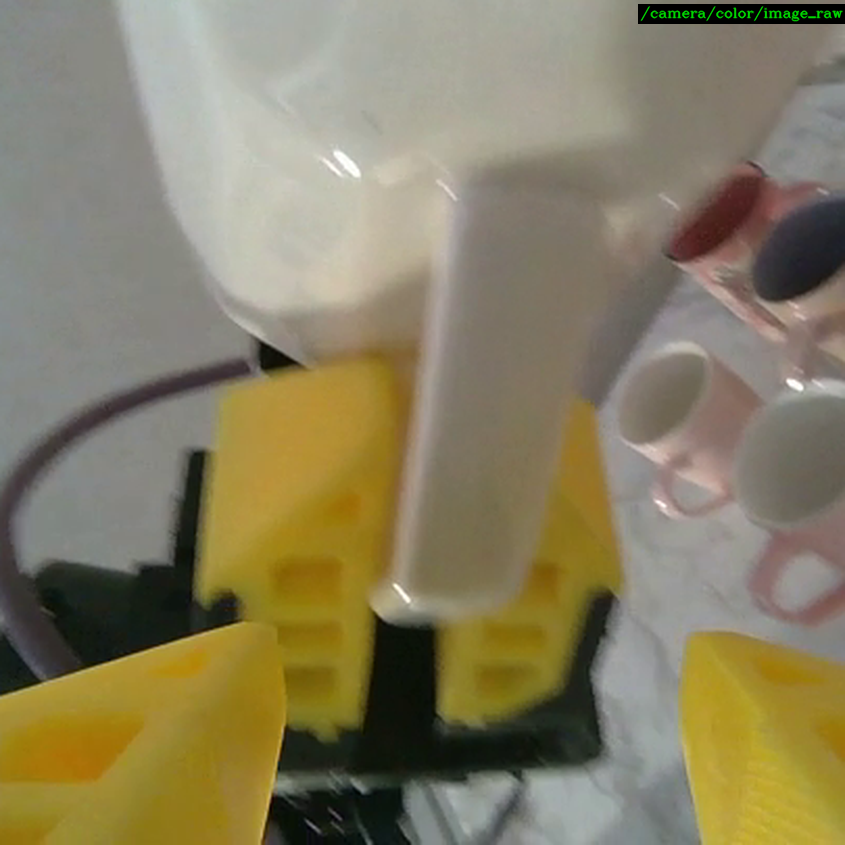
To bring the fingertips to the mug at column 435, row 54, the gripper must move 0.2 inches to the left, 2.6 inches up and 0.2 inches forward.
